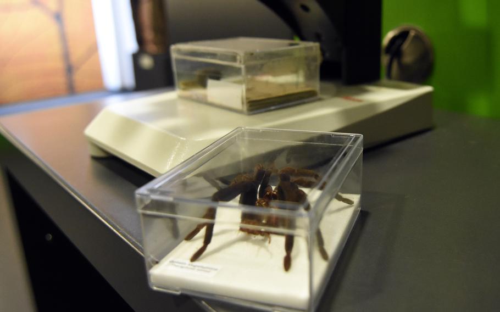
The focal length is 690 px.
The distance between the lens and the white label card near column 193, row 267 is 15.1 in.
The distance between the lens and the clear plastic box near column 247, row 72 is 21.4 in.
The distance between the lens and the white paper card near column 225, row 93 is 22.2 in.
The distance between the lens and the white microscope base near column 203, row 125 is 20.4 in.
